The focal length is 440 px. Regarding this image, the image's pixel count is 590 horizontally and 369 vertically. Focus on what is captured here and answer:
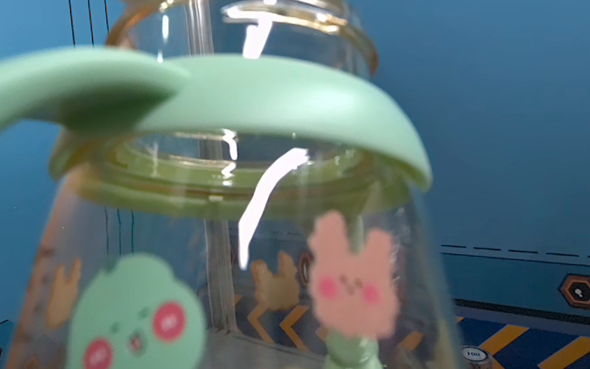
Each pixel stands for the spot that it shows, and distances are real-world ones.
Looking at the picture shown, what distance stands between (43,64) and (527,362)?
30.81 inches

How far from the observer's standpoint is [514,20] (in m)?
0.630

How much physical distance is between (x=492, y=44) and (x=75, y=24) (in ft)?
2.069

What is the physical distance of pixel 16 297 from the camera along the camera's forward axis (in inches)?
23.50

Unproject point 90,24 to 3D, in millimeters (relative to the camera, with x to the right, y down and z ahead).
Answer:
(-342, -250, 676)

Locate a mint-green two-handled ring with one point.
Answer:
(264, 101)

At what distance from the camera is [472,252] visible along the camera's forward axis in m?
0.715

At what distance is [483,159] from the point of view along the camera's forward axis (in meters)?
0.684

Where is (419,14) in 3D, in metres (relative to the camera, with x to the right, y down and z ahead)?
(0.186, -0.245, 0.683)

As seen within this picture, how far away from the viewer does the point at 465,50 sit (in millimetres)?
664

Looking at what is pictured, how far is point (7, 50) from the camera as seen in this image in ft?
1.842

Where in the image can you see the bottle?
(229,313)

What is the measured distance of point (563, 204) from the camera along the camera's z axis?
65.0 cm

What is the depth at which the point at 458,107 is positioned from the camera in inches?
26.94
